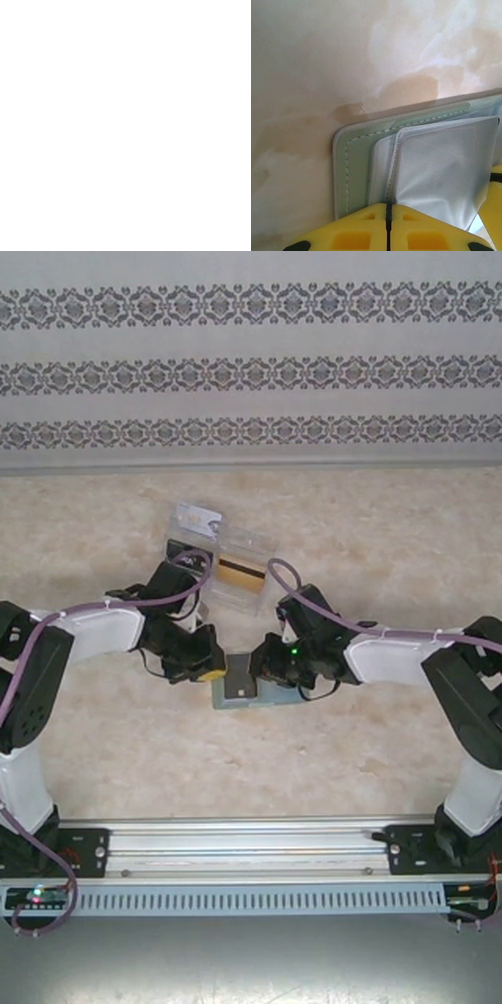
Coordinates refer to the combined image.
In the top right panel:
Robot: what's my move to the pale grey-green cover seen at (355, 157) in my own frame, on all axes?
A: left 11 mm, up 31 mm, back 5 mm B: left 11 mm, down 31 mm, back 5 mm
A
